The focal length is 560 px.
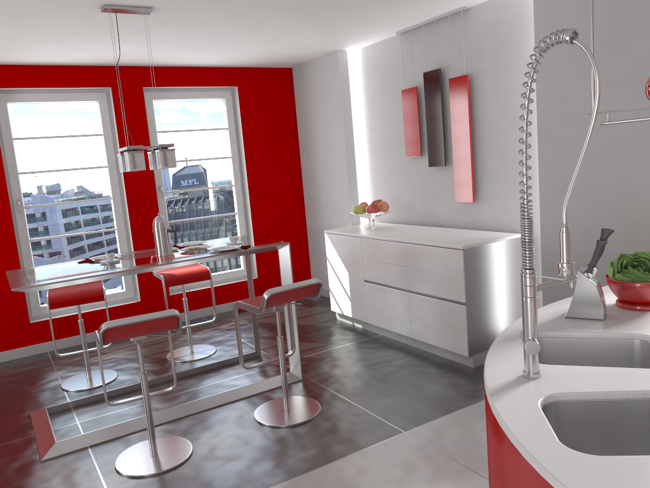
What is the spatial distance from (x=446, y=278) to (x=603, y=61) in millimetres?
1681

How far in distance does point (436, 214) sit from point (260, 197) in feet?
7.05

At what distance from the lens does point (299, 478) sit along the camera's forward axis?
278 cm

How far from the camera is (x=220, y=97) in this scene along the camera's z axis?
6.06 m

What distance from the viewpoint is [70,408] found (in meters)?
3.89

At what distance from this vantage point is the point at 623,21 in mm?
3152

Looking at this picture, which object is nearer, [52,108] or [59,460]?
[59,460]

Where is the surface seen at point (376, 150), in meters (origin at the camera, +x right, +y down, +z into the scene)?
(0.51, -0.93, 5.60)

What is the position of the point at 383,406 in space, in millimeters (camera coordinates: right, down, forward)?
(364, 1009, 3489)

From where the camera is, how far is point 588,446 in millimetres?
1485

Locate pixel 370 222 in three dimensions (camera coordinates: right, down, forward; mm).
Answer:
(417, -201, 5174)

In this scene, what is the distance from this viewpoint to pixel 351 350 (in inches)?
180

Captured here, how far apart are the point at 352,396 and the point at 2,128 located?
3.91m

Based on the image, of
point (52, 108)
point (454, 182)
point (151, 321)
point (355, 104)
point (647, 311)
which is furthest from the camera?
point (355, 104)

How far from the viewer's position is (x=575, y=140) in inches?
138

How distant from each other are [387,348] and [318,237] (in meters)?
2.17

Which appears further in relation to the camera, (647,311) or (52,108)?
(52,108)

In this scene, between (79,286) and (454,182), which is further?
(454,182)

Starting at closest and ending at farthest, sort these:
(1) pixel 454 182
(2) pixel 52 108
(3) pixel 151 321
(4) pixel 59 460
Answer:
(3) pixel 151 321, (4) pixel 59 460, (1) pixel 454 182, (2) pixel 52 108

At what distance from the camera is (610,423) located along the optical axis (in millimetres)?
1469

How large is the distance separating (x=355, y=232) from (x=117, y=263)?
2166mm

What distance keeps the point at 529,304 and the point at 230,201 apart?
4987mm

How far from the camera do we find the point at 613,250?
11.2 ft
